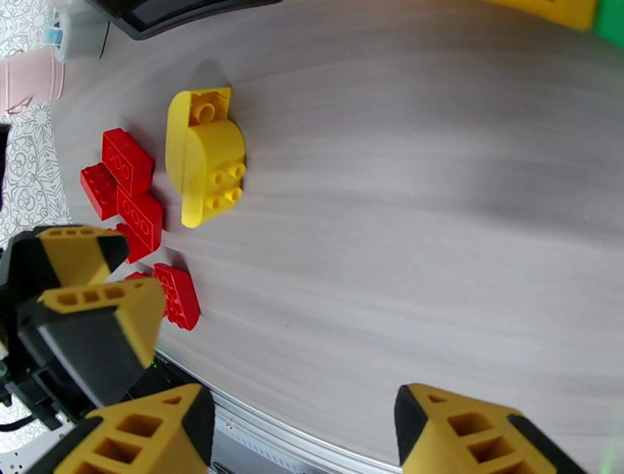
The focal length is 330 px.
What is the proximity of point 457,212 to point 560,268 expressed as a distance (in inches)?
2.25

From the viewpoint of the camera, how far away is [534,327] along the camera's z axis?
0.421 ft

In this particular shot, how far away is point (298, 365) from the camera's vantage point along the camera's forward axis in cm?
24.1

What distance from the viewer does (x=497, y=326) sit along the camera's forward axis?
0.14 metres

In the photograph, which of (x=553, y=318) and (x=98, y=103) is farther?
(x=98, y=103)

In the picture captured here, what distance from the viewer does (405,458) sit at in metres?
0.08

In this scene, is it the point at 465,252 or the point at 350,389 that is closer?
the point at 465,252

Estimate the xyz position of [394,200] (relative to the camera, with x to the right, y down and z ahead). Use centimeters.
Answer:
(3.9, -1.8, 14.8)

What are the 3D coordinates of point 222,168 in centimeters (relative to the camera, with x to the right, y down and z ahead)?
(-4.8, -4.0, 17.4)

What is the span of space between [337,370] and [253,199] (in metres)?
0.13

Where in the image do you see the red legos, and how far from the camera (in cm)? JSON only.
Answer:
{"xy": [132, 196], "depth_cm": 23.9}

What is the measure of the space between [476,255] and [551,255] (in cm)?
3.7

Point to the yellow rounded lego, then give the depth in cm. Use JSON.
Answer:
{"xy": [204, 157], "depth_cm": 16.0}

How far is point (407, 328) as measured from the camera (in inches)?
6.77

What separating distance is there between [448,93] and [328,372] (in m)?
0.19

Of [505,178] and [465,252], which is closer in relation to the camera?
[505,178]

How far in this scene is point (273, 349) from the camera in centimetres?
24.9

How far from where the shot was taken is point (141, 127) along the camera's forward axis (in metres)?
0.24

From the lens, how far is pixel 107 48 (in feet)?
0.75
